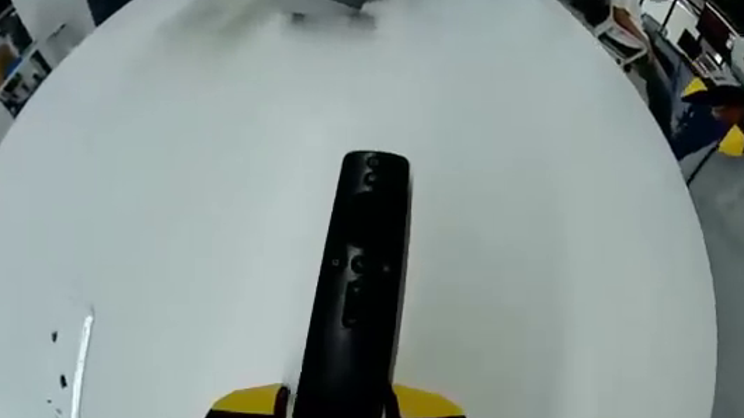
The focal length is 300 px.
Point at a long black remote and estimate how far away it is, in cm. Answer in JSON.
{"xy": [354, 327], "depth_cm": 12.5}
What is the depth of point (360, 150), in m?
0.18
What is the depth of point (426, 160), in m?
0.17
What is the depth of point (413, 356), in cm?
13.0
